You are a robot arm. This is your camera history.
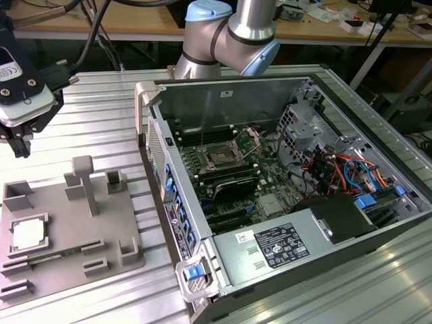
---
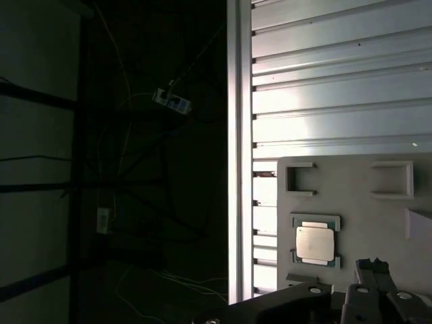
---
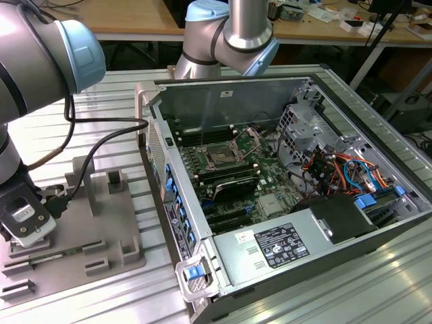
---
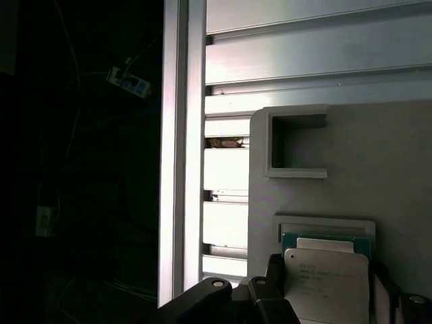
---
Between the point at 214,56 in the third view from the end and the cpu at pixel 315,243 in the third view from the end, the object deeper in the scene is the point at 214,56 in the third view from the end.
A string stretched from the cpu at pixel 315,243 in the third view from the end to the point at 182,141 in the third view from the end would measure 1.0 meters.
